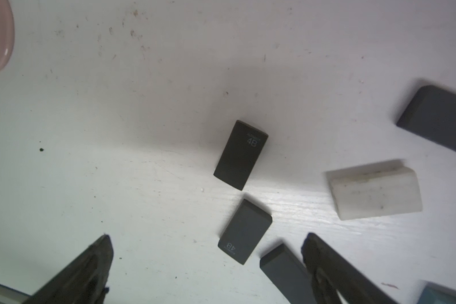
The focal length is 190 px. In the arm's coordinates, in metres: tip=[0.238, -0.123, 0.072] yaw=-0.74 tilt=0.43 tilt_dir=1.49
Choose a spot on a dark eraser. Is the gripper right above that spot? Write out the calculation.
Dark eraser: pixel (250, 222)
Going straight down, the gripper lands at: (230, 190)
Error right in the picture ~ 0.017 m
Error up in the picture ~ -0.018 m
Picture right, in the arm's axes = (cos(yaw), sin(yaw)) = (cos(-0.74), sin(-0.74)) = (0.738, -0.674)
Picture up, in the arm's axes = (-sin(yaw), cos(yaw)) = (0.674, 0.738)
Move = error right * picture right + error up * picture up = 0.017 * (0.738, -0.674) + (-0.018) * (0.674, 0.738) = (0.000, -0.025) m
Target = tip + move = (0.238, -0.123) + (0.000, -0.025) = (0.238, -0.148) m
Distance to move = sqrt(0.000**2 + (-0.025)**2) = 0.025 m
Lined up (within 0.02 m)? 0.025 >= 0.02, so no
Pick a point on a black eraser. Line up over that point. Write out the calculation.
Black eraser: pixel (281, 265)
Going straight down, the gripper lands at: (230, 190)
Error right in the picture ~ 0.040 m
Error up in the picture ~ -0.049 m
Picture right, in the arm's axes = (cos(yaw), sin(yaw)) = (cos(-0.74), sin(-0.74)) = (0.738, -0.674)
Picture up, in the arm's axes = (-sin(yaw), cos(yaw)) = (0.674, 0.738)
Move = error right * picture right + error up * picture up = 0.040 * (0.738, -0.674) + (-0.049) * (0.674, 0.738) = (-0.004, -0.063) m
Target = tip + move = (0.238, -0.123) + (-0.004, -0.063) = (0.234, -0.186) m
Distance to move = sqrt((-0.004)**2 + (-0.063)**2) = 0.063 m
Lined up to begin with (within 0.02 m)? 0.063 >= 0.02, so no
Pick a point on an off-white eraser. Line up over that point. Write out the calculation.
Off-white eraser: pixel (378, 194)
Going straight down, the gripper lands at: (230, 190)
Error right in the picture ~ 0.095 m
Error up in the picture ~ 0.012 m, ignoring height (the point only appears below the landing spot because of the viewpoint)
Picture right, in the arm's axes = (cos(yaw), sin(yaw)) = (cos(-0.74), sin(-0.74)) = (0.738, -0.674)
Picture up, in the arm's axes = (-sin(yaw), cos(yaw)) = (0.674, 0.738)
Move = error right * picture right + error up * picture up = 0.095 * (0.738, -0.674) + 0.012 * (0.674, 0.738) = (0.078, -0.055) m
Target = tip + move = (0.238, -0.123) + (0.078, -0.055) = (0.316, -0.178) m
Distance to move = sqrt(0.078**2 + (-0.055)**2) = 0.095 m
Lined up to begin with (within 0.02 m)? 0.095 >= 0.02, so no
